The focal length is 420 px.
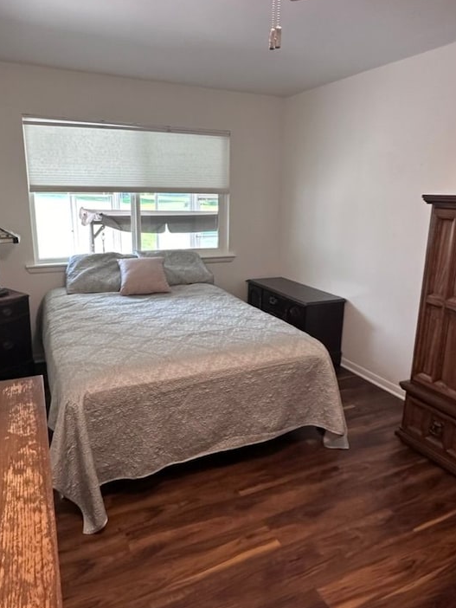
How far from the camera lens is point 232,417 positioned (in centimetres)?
226

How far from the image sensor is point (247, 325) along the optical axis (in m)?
2.73

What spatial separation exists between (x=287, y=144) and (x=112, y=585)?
3.86m

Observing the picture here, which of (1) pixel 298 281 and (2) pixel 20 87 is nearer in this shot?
(2) pixel 20 87

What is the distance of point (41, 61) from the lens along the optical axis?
120 inches

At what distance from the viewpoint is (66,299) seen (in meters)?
3.30

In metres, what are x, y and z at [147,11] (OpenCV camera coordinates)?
(-0.41, -1.50, 2.11)

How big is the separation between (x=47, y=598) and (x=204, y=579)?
1230 mm

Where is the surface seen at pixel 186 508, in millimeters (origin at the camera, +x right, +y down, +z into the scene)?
(-199, 982, 2049)

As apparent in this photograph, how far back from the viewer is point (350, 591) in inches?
64.8

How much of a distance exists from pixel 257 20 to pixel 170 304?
1.92m

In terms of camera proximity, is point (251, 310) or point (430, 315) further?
point (251, 310)

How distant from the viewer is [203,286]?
149 inches

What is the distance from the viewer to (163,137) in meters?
3.80

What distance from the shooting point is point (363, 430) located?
275cm

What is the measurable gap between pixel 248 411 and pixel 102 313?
51.2 inches

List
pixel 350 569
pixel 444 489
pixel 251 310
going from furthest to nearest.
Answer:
pixel 251 310
pixel 444 489
pixel 350 569

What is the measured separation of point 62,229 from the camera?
3692 mm

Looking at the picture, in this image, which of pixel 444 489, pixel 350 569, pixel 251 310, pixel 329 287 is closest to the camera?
pixel 350 569

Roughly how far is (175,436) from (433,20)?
2568 millimetres

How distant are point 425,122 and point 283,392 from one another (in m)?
2.01

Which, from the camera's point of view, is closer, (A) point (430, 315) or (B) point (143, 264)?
(A) point (430, 315)

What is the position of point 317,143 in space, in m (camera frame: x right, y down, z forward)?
(0.82, -1.47, 3.79)
